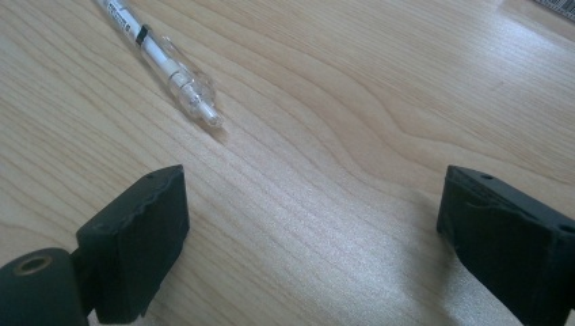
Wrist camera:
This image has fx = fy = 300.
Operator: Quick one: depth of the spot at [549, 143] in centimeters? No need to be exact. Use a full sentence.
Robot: From the look of it, the spot at [549, 143] is 12cm from the camera.
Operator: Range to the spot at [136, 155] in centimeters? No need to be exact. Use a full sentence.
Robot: The image puts the spot at [136, 155] at a depth of 11cm.
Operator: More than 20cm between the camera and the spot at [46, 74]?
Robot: no
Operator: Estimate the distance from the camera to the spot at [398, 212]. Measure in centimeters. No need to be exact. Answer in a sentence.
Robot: The camera's distance to the spot at [398, 212] comes out to 10cm.
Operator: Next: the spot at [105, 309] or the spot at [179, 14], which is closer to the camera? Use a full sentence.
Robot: Measured from the camera, the closer of the spot at [105, 309] and the spot at [179, 14] is the spot at [105, 309].
